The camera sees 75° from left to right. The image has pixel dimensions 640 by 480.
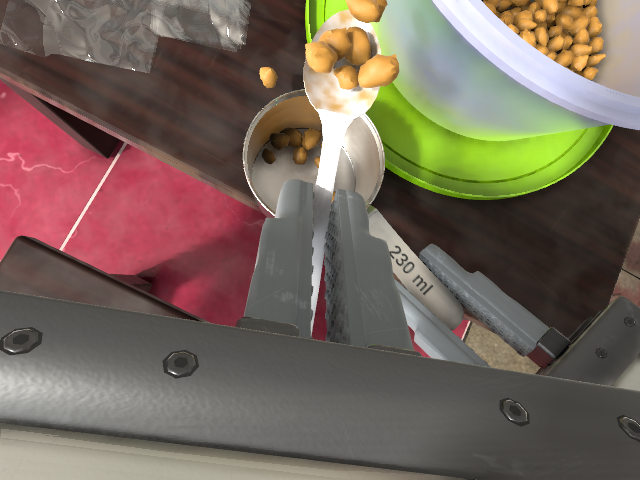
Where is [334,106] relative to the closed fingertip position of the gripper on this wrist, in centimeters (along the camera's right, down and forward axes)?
(0.6, -4.0, 0.8)

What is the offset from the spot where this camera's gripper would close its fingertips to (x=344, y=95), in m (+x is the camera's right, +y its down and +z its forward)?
(0.010, -0.045, 0.011)

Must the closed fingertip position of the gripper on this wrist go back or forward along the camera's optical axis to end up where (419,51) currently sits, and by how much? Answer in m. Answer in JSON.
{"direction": "forward", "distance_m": 0.068}

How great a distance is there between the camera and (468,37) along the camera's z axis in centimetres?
16.1

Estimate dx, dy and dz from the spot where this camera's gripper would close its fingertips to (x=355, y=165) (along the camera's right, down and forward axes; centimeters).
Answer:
(2.4, -3.9, 13.0)

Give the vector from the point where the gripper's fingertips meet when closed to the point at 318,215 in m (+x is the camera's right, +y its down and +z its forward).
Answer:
(0.000, 0.003, -0.004)

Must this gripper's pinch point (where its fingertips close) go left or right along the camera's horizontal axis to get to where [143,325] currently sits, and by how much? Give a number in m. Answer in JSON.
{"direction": "left", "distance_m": 0.026}

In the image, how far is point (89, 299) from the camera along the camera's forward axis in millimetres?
328

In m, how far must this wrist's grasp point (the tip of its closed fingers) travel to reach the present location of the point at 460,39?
0.10

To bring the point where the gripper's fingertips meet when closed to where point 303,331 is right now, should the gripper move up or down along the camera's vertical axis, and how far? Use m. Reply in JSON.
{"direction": "down", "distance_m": 0.030}

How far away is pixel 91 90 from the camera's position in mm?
266

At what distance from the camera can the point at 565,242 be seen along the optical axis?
0.31m

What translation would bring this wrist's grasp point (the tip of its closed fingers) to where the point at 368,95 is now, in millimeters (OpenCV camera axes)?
(19, -44, 8)

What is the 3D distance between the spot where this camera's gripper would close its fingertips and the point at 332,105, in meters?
0.04

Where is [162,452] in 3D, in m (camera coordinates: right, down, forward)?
(-0.018, 0.024, 0.047)

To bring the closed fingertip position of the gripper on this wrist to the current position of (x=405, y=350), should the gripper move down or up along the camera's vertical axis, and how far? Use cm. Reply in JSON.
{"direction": "down", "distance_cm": 3.4}

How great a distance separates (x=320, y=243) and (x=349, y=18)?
8.9cm

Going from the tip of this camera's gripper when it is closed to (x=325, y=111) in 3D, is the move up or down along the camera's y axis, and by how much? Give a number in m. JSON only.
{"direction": "up", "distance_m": 0.036}
